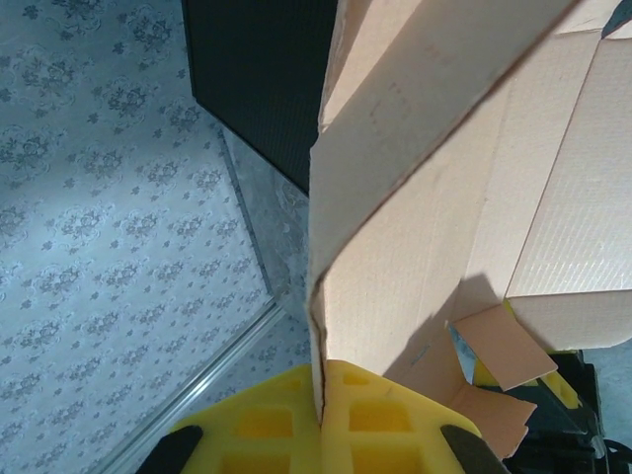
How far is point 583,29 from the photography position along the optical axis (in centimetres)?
14.9

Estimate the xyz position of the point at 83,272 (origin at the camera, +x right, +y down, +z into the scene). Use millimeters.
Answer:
(-332, 49, 543)

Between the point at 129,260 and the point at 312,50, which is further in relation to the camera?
the point at 129,260

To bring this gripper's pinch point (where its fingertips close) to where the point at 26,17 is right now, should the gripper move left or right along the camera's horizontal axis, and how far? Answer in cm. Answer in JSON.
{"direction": "left", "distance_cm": 28.5}

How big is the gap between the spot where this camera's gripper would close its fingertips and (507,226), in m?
0.15

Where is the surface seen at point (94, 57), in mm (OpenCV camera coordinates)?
(-252, -203, 432)

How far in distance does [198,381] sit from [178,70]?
2.123 ft

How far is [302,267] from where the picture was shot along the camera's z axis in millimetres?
683

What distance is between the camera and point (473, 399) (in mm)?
220

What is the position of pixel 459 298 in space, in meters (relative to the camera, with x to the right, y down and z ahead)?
(0.083, 0.036, 0.223)

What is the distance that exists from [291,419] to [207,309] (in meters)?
0.77

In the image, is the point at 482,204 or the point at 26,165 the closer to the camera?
the point at 482,204

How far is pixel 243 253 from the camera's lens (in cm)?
79.6

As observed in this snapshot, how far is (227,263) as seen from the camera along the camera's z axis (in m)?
0.77

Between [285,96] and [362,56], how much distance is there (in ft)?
0.83

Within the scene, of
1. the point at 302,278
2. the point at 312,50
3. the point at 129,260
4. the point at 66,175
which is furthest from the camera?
the point at 302,278

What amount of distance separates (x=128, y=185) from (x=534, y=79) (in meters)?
0.52

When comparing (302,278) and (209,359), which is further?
(209,359)

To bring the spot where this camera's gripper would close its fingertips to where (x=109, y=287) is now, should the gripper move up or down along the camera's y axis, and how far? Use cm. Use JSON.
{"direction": "down", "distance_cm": 4.2}

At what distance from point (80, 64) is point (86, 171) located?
127mm

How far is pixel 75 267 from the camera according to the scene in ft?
1.74

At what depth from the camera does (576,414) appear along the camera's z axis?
0.21 meters

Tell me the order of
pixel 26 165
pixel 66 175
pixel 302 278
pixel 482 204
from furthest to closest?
pixel 302 278, pixel 66 175, pixel 26 165, pixel 482 204

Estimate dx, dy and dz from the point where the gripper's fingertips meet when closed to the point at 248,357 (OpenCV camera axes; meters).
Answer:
(-0.163, 0.247, 0.809)

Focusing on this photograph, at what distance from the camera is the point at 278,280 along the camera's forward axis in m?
0.82

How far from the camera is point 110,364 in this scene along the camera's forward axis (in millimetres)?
660

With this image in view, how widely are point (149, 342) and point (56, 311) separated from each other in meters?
0.20
